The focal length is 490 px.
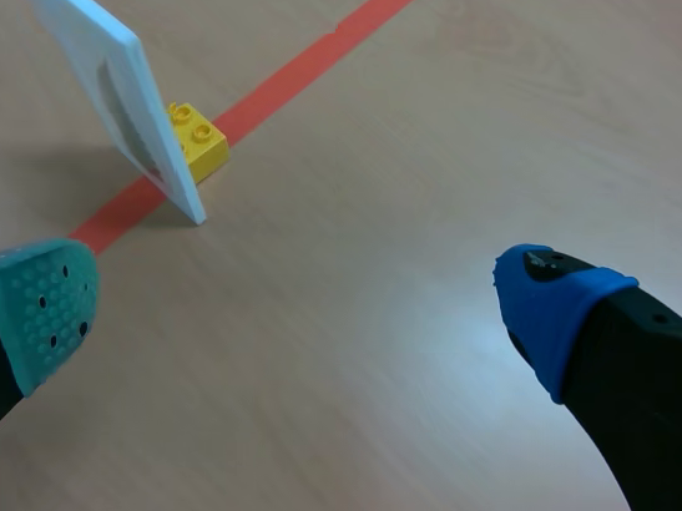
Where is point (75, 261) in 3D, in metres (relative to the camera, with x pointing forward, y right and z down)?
(0.101, -0.055, 0.001)

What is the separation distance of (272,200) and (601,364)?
19.4 centimetres

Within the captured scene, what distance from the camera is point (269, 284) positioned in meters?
0.24

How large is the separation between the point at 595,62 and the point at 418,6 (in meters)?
0.11

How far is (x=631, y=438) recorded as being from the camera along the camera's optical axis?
0.252ft

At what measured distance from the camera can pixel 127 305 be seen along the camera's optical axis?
231 millimetres

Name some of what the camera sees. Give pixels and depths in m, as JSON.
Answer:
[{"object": "card", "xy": [100, 66], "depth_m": 0.174}]

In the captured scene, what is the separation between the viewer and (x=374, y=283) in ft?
0.78

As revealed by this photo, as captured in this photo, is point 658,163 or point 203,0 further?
point 203,0

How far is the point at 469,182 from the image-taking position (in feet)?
0.85

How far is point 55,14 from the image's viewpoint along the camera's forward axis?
0.17 metres

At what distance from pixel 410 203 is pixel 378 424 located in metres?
0.11

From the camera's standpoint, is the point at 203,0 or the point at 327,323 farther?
the point at 203,0

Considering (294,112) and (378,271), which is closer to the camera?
(378,271)

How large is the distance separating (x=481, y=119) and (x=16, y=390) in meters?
0.25

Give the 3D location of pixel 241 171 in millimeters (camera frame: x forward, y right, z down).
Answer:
(259, -53, -45)

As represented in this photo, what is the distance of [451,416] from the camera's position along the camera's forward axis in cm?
21.6

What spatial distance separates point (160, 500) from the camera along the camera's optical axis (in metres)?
0.20
